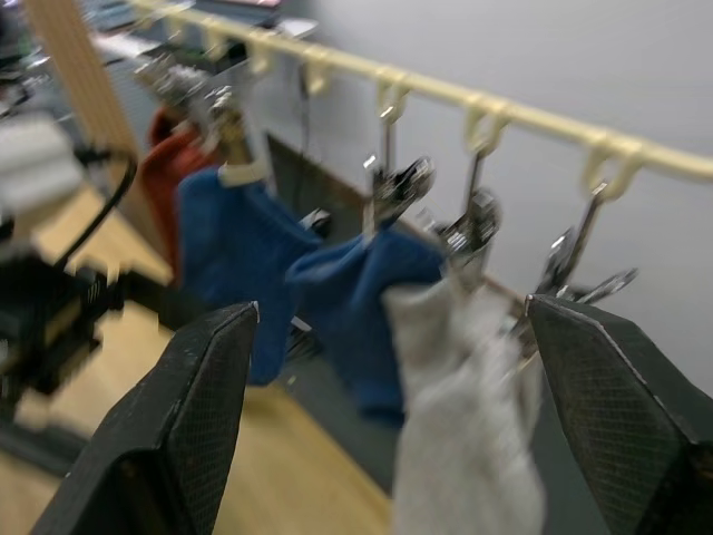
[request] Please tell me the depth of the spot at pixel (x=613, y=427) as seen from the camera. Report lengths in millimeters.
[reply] 71 millimeters.
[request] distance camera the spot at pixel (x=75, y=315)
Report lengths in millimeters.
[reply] 199 millimeters.
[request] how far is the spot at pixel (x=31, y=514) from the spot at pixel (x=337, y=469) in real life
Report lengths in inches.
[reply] 8 inches.
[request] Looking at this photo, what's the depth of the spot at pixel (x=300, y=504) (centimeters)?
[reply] 30 centimeters.
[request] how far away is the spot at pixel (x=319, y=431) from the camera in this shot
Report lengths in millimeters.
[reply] 335 millimeters.
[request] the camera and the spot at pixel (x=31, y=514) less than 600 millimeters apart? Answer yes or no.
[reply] Yes.
